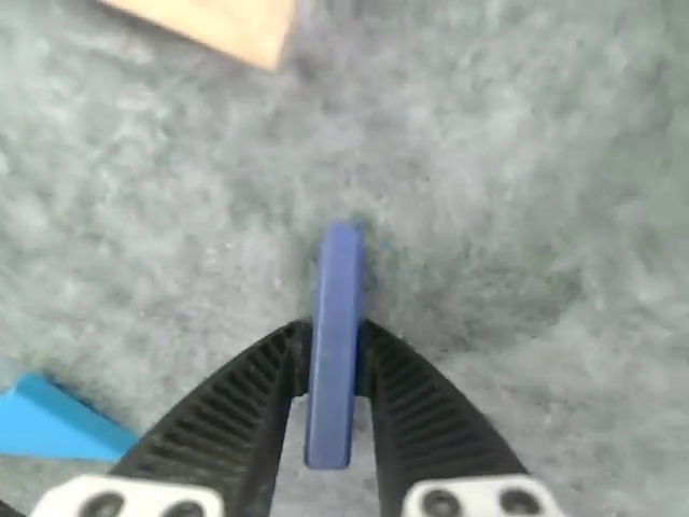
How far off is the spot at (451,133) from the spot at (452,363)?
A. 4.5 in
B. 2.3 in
B
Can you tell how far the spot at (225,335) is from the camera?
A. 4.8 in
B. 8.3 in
A
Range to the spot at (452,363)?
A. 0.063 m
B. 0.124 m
B
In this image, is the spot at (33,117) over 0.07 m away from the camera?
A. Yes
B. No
A
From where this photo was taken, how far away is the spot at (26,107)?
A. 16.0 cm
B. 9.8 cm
B
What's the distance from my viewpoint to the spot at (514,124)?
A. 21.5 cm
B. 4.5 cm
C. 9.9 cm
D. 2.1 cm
C
